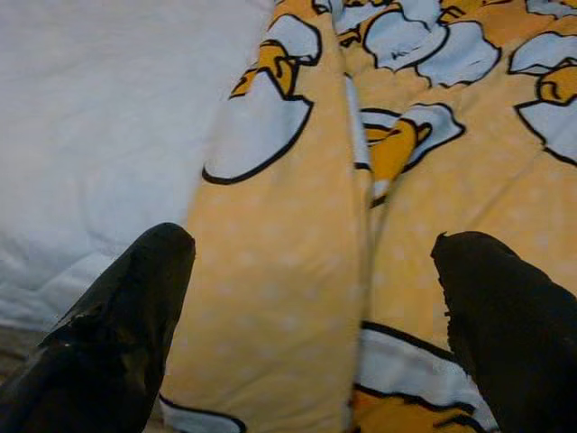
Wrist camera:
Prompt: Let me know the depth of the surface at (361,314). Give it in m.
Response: roughly 0.250 metres

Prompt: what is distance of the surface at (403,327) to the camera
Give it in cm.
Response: roughly 24.7 centimetres

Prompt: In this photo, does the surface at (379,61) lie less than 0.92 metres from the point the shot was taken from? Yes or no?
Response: yes

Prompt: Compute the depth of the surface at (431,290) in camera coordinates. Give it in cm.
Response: roughly 24.9 centimetres

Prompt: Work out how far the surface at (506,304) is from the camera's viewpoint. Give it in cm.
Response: roughly 7.2 centimetres

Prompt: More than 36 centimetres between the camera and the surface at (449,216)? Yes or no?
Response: no

